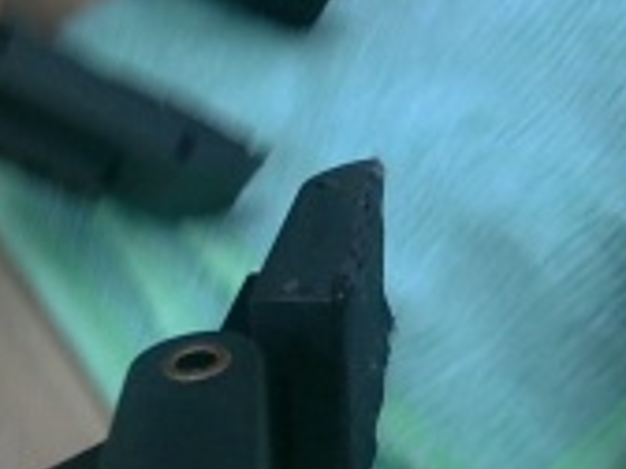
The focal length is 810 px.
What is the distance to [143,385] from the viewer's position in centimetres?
6.7

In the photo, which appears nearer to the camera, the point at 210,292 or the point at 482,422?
the point at 482,422

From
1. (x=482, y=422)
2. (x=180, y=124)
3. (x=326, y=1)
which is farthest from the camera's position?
(x=326, y=1)

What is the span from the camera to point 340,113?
0.140 m

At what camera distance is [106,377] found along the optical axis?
0.462 feet

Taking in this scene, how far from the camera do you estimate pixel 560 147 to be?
0.106 meters

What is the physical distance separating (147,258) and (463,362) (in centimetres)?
6.2

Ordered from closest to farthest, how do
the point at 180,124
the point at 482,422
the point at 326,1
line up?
the point at 482,422 → the point at 180,124 → the point at 326,1

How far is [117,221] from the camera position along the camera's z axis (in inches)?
5.59

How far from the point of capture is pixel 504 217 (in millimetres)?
102

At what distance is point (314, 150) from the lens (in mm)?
139

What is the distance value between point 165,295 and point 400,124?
47mm

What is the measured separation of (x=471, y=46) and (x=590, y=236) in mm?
50

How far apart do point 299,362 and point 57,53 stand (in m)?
0.066

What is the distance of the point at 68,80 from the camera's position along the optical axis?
4.50 inches

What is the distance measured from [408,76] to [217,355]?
3.16 inches

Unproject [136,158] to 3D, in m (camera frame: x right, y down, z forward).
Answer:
(-0.024, -0.011, 0.118)

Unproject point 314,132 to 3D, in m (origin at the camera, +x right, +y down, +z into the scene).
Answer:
(0.001, -0.018, 0.141)

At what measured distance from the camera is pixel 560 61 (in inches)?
4.44

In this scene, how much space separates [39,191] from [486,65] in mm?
82

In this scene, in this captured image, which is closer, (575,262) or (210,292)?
(575,262)

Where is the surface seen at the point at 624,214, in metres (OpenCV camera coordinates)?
(0.039, -0.002, 0.097)

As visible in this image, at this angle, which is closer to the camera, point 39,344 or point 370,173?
point 370,173
